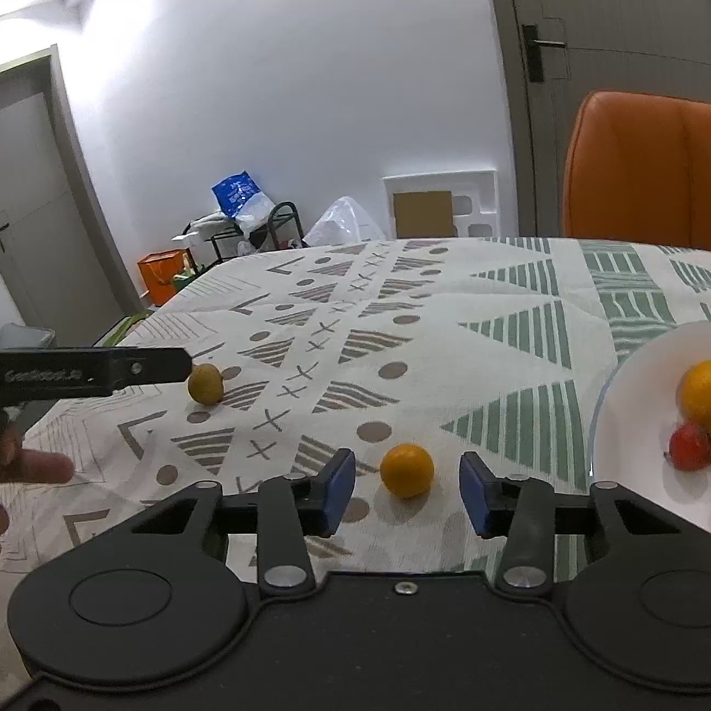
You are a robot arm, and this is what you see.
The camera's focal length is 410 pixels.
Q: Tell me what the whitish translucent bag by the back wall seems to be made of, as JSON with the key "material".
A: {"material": "plastic"}
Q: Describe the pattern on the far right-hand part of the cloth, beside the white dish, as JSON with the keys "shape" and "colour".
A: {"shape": "striped triangles", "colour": "green"}
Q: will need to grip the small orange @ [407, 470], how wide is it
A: 2.4 cm
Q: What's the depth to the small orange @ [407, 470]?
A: 17.4 cm
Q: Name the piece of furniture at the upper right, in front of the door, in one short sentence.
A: It is an orange-brown chair.
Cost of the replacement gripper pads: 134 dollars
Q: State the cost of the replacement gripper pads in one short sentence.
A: The replacement gripper pads cost 134 dollars.
